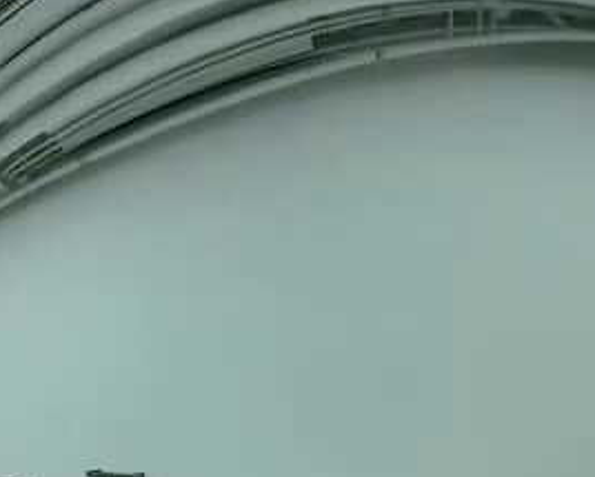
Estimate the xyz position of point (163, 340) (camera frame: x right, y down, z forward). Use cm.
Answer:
(-42.4, 32.0, 99.4)

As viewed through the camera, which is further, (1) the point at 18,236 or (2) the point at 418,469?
(1) the point at 18,236

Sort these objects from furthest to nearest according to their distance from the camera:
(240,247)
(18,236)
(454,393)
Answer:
(18,236), (240,247), (454,393)

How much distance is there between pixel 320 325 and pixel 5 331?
53.62 inches

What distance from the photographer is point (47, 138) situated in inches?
54.73

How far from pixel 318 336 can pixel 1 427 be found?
132.2 centimetres

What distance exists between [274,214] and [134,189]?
64.3cm

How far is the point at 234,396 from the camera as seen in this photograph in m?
0.886

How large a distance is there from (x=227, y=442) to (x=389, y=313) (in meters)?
0.589

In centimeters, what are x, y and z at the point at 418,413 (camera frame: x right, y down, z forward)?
(34.3, 42.4, 83.2)

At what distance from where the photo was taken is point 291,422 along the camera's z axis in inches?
32.95

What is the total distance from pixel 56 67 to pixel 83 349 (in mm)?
1106

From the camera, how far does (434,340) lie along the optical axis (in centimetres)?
93.5

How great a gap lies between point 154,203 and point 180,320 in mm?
548

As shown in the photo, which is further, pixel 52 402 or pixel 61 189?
pixel 61 189

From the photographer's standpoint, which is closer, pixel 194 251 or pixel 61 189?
pixel 194 251

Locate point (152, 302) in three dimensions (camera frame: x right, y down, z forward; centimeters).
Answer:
(-49.2, 20.6, 107.4)

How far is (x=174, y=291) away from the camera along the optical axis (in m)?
1.088

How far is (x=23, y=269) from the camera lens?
4.114 feet

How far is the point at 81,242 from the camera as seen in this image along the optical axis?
1.269 meters

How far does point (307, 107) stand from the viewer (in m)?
1.475

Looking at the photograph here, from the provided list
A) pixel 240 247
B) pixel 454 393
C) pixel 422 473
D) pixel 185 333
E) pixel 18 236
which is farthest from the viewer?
pixel 18 236

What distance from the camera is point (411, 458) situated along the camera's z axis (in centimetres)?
77.1
